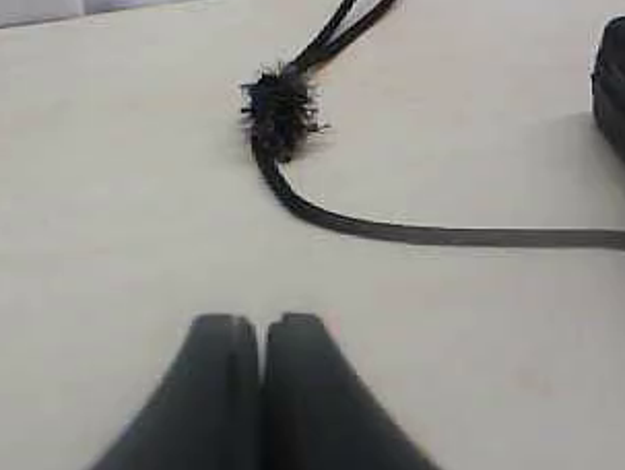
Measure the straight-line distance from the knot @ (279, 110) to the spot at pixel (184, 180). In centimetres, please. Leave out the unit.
6.2

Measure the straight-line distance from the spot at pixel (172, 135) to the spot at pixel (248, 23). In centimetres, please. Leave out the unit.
14.0

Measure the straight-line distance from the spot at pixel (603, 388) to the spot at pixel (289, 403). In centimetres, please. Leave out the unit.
30.6

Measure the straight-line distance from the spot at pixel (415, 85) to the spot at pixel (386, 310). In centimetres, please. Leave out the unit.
19.0

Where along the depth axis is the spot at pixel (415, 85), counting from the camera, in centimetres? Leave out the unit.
56.4

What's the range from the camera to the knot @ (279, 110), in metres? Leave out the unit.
0.515

